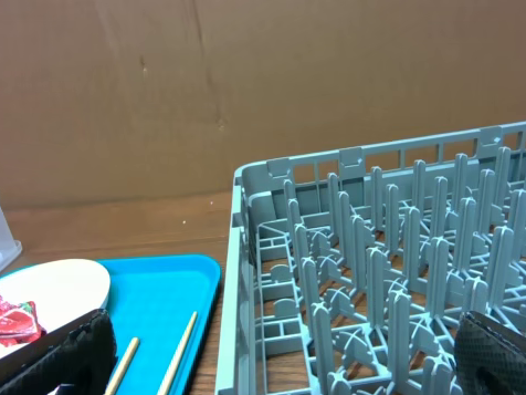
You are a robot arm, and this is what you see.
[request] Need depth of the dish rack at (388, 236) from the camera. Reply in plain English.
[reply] The estimated depth of the dish rack at (388, 236) from the camera is 41.4 centimetres.
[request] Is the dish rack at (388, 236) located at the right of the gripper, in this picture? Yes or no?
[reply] yes
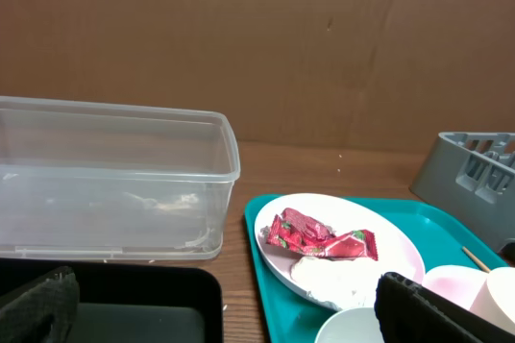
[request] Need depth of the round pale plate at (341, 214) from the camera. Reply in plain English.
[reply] The estimated depth of the round pale plate at (341, 214) from the camera is 41.7 centimetres.
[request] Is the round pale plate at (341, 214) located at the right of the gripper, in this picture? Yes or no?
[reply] yes
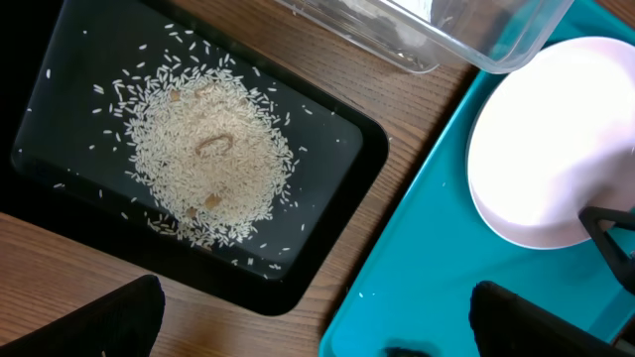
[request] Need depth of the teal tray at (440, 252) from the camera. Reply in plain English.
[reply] The estimated depth of the teal tray from the camera is 31.8 centimetres.
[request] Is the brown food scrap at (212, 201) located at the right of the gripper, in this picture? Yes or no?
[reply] no
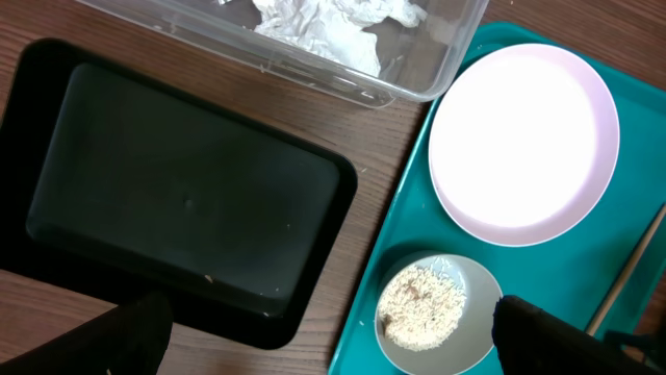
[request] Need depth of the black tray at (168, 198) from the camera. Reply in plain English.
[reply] The estimated depth of the black tray from the camera is 30.9 centimetres.
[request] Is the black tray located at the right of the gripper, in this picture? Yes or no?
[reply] no
